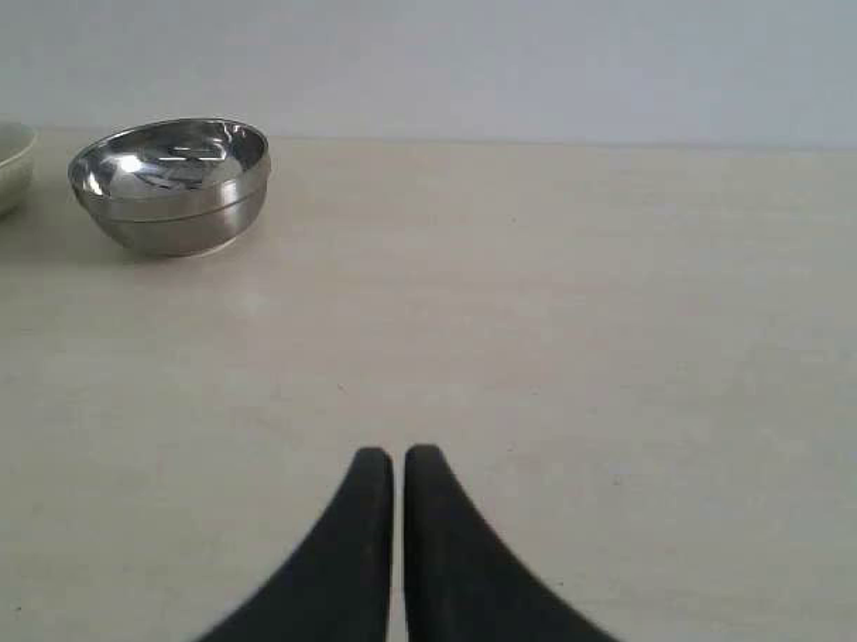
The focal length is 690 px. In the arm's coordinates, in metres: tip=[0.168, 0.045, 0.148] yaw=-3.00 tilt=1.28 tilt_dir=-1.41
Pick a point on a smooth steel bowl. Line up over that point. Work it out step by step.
Smooth steel bowl: at (165, 203)
Going straight down, the gripper lands: below the image
Error right in the image ≈ -0.159 m
Error up in the image ≈ 0.334 m
Image right, in the arm's axes = (cos(yaw), sin(yaw)) = (cos(-3.00), sin(-3.00)) = (-0.990, -0.141)
Image up, in the arm's axes = (-sin(yaw), cos(yaw)) = (0.141, -0.990)
Move = error right × image right + error up × image up = -0.159 × (-0.990, -0.141) + 0.334 × (0.141, -0.990) = (0.205, -0.308) m
New position = tip + move = (0.168, 0.045) + (0.205, -0.308) = (0.373, -0.263) m
Length of the move = √(0.205² + (-0.308)²) = 0.370 m
Already lined up (within 0.02 m)? 0.370 ≥ 0.02, so no
